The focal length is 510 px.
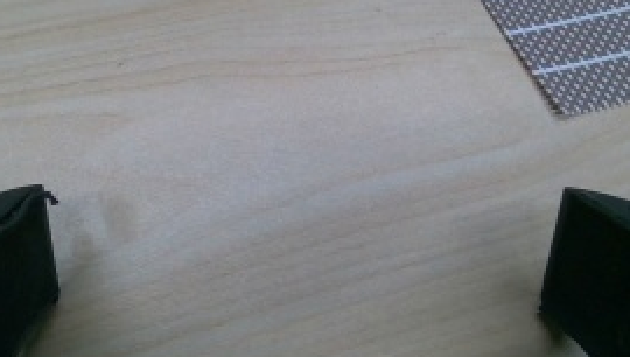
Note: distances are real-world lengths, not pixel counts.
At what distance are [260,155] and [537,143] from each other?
6.1 cm

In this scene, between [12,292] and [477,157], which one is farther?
[477,157]

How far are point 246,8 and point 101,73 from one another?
0.040m

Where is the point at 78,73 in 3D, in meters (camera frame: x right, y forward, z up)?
(-0.056, 0.113, 0.025)

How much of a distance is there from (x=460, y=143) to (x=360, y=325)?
0.153ft

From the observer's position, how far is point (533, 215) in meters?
0.109

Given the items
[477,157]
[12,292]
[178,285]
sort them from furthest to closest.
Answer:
1. [477,157]
2. [178,285]
3. [12,292]

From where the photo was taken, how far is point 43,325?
87mm

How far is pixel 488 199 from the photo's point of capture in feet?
0.359

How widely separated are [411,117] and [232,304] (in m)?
0.057

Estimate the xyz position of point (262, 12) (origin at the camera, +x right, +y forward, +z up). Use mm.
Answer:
(-13, 127, 42)

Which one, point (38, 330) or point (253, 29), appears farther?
point (253, 29)

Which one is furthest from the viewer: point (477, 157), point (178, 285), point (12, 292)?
point (477, 157)

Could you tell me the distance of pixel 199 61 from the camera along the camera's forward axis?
0.387 ft

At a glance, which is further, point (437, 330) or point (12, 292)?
point (437, 330)

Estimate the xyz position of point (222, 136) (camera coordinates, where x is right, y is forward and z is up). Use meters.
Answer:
(-0.020, 0.109, 0.009)

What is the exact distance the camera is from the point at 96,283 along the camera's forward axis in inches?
3.63

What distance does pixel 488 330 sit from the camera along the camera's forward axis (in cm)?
9.7

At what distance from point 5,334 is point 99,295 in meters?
0.026

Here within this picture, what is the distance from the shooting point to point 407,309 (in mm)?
97

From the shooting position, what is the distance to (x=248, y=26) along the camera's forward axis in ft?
0.408

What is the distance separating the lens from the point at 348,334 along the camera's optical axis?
93mm

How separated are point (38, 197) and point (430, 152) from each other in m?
0.078
